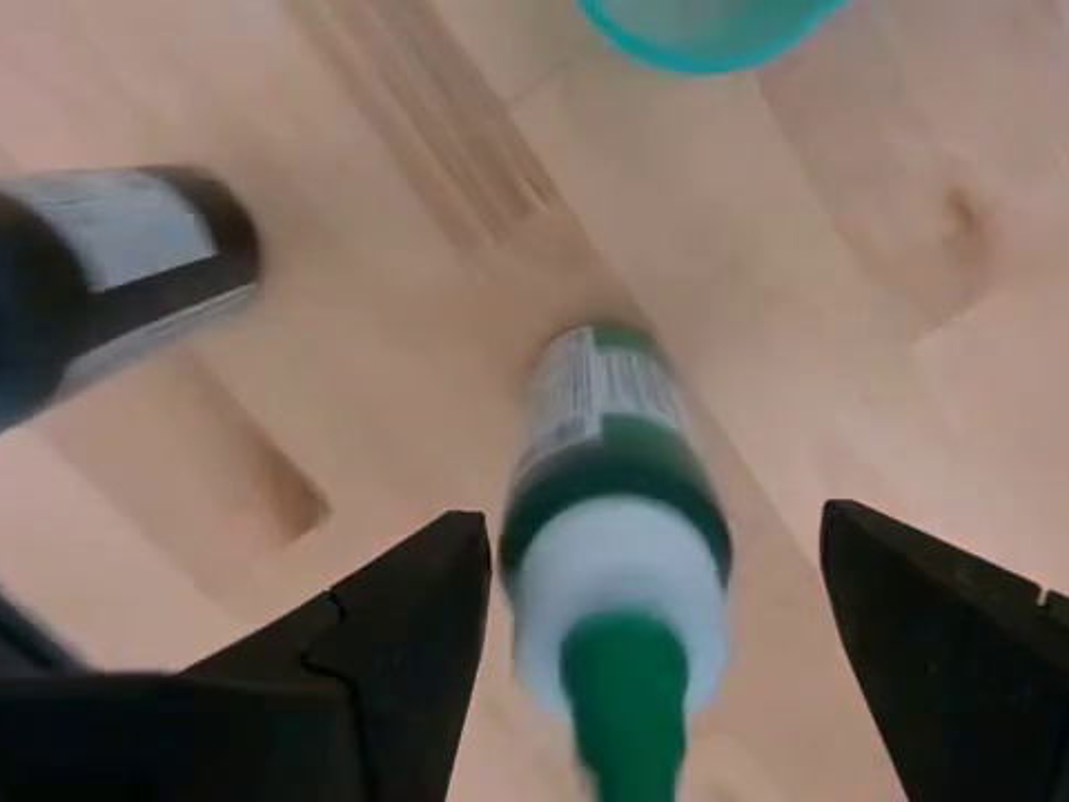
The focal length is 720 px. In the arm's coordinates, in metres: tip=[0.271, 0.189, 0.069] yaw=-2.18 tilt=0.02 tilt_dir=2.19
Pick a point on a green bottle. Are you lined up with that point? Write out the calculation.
Green bottle: pixel (615, 502)
Spot straight below the gripper: (660, 524)
Error right in the picture ≈ -0.007 m
Error up in the picture ≈ 0.010 m
Picture right, in the arm's axes = (cos(yaw), sin(yaw)) = (cos(-2.18), sin(-2.18)) = (-0.572, -0.820)
Picture up, in the arm's axes = (-sin(yaw), cos(yaw)) = (0.820, -0.572)
Move = error right * picture right + error up * picture up = -0.007 * (-0.572, -0.820) + 0.010 * (0.820, -0.572) = (0.012, 0.000) m
Goal = tip + move = (0.271, 0.189) + (0.012, 0.000) = (0.283, 0.189) m
Length of the move = sqrt(0.012^2 + 0.000^2) = 0.012 m
Lined up (within 0.02 m)? 0.012 < 0.02, so yes
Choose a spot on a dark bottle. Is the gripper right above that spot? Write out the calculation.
Dark bottle: pixel (65, 281)
Spot straight below the gripper: (660, 524)
Error right in the picture ≈ -0.088 m
Error up in the picture ≈ 0.035 m
Picture right, in the arm's axes = (cos(yaw), sin(yaw)) = (cos(-2.18), sin(-2.18)) = (-0.572, -0.820)
Picture up, in the arm's axes = (-sin(yaw), cos(yaw)) = (0.820, -0.572)
Move = error right * picture right + error up * picture up = -0.088 * (-0.572, -0.820) + 0.035 * (0.820, -0.572) = (0.079, 0.052) m
Goal = tip + move = (0.271, 0.189) + (0.079, 0.052) = (0.350, 0.241) m
Length of the move = sqrt(0.079^2 + 0.052^2) = 0.095 m
Lined up (within 0.02 m)? 0.095 >= 0.02, so no
